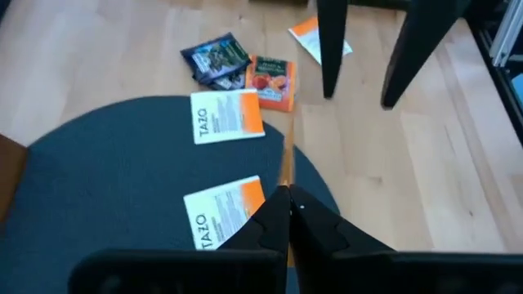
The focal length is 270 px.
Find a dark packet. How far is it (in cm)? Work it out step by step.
Position in the image: (216, 58)
Opposite edges: (192, 68), (242, 48)
Size in the image = √((242 − 192)² + (68 − 48)²) = 54 px
Physical size ≈ 7.3 cm
Distance = focal length × physical size ÷ size in the image = 270 × 7.3 ÷ 54 = 36.5 cm
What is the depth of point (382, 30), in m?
0.43
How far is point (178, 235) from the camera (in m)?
0.27
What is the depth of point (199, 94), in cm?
32.6
